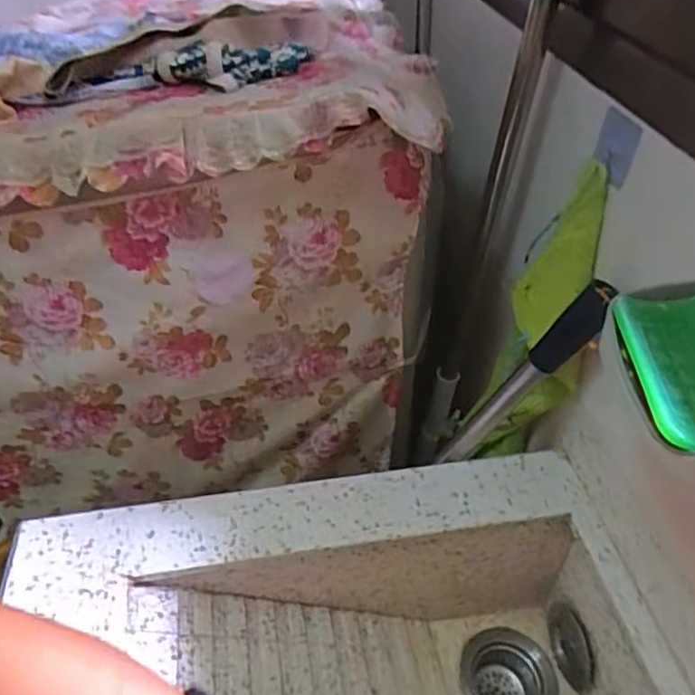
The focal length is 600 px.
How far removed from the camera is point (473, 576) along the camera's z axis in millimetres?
681

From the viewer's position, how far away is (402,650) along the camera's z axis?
681 millimetres

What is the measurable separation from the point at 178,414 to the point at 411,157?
0.395 meters

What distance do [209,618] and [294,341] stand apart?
29.4 cm

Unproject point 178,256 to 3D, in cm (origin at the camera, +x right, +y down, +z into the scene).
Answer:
(-16.0, -8.6, 56.6)

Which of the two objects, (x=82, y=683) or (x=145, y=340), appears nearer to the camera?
(x=82, y=683)

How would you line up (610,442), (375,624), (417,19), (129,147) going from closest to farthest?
(129,147)
(610,442)
(375,624)
(417,19)

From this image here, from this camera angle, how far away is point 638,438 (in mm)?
519

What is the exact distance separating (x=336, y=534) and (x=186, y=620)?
6.52 inches

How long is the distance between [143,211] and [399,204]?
0.779 feet

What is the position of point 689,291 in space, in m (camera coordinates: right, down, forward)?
(0.215, -0.035, 0.386)

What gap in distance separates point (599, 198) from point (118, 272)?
447 mm

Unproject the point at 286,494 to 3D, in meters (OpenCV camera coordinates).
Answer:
(-0.063, 0.152, 0.619)

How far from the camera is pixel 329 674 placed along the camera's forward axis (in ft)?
2.007

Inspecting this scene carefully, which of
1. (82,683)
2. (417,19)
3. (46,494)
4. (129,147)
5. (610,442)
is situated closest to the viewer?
(82,683)

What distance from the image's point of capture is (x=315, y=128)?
0.496 meters

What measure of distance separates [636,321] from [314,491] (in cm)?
36.4

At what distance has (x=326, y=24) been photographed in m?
0.673

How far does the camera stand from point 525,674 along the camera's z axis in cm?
74.6

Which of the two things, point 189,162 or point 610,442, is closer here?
point 189,162

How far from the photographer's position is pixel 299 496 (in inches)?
24.25

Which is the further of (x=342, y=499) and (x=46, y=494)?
(x=46, y=494)

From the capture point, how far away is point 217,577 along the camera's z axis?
58.6 cm
